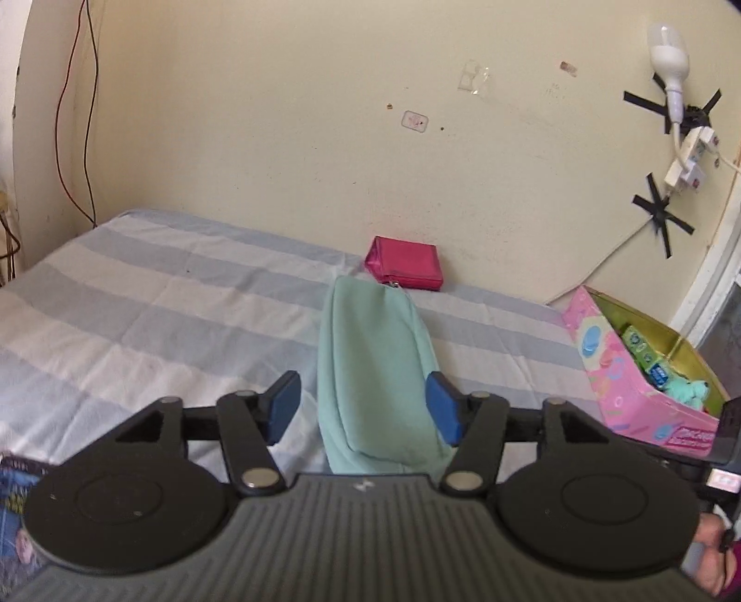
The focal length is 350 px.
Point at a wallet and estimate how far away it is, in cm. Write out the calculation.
Pixel: (407, 264)
Endpoints: (365, 257), (441, 270)
Apparent span = √((441 - 365)² + (270 - 257)²) = 77 px
Physical span ≈ 10.8 cm
Distance from the camera = focal length · physical span / apparent span = 350 · 10.8 / 77 = 49.1 cm
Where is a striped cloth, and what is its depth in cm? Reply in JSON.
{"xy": [158, 304], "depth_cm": 29.2}
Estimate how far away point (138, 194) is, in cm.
46.0
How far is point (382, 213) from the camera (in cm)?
48.9
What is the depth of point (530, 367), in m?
0.366
